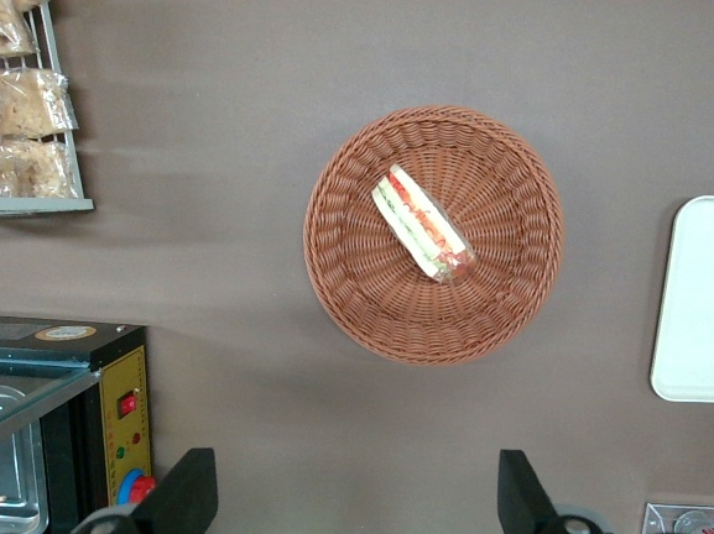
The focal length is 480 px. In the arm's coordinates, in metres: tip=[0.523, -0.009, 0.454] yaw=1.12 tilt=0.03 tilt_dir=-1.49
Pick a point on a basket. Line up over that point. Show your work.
Basket: pixel (358, 289)
Where the gripper would land: (394, 281)
Error right in the picture ≈ -0.045 m
Error up in the picture ≈ -0.011 m
Picture right, in the arm's axes = (cos(yaw), sin(yaw)) = (cos(1.12), sin(1.12)) = (0.436, 0.900)
Picture up, in the arm's axes = (-sin(yaw), cos(yaw)) = (-0.900, 0.436)
Move = error right × picture right + error up × picture up = -0.045 × (0.436, 0.900) + (-0.011) × (-0.900, 0.436) = (-0.010, -0.045) m
New position = tip + move = (0.523, -0.009) + (-0.010, -0.045) = (0.513, -0.054) m
Distance to move = √((-0.010)² + (-0.045)²) = 0.046 m
Lined up before moving (within 0.02 m)? 0.046 ≥ 0.02, so no
